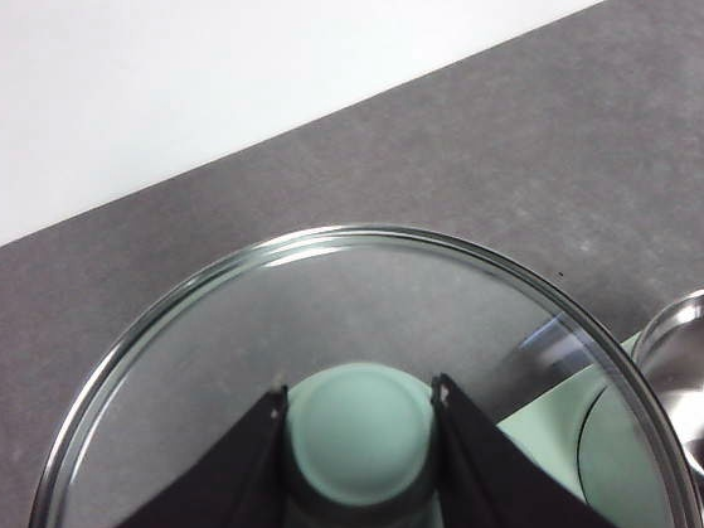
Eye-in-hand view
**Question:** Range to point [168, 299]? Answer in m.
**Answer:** About 0.159 m.

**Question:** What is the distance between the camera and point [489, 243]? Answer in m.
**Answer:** I'd estimate 0.504 m.

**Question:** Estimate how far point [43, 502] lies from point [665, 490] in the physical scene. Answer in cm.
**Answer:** Estimated: 14.9 cm.

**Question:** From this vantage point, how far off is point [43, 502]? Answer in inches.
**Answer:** Its depth is about 5.5 in.

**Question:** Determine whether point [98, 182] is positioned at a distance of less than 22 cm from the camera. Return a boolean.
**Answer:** false

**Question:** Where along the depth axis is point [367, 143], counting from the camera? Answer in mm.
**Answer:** Point [367, 143] sits about 588 mm away.

